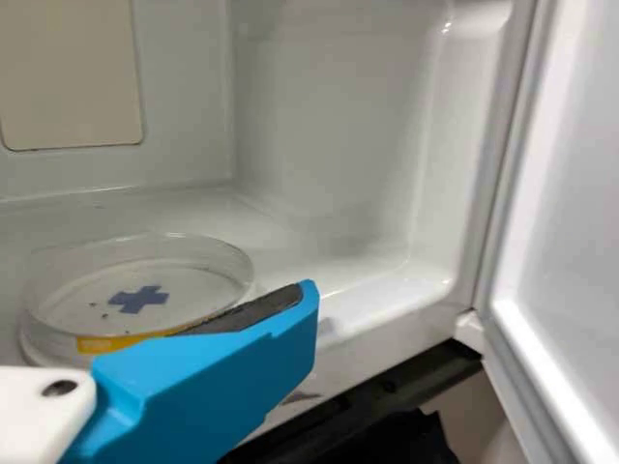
If you stretched a string from the spot at x=617, y=304 straight to the spot at x=393, y=244, how long would it be, in centimetres? Digits only.

13.6

The spot at x=554, y=437 is it farther from camera than the spot at x=393, y=244? True or false?

false

Tell me the distance from the camera to the spot at x=551, y=306. In centimetres, please. Digits only.

18.0

What's the distance to the spot at x=388, y=240 from the camera position, in centimetres? Digits only.

27.6

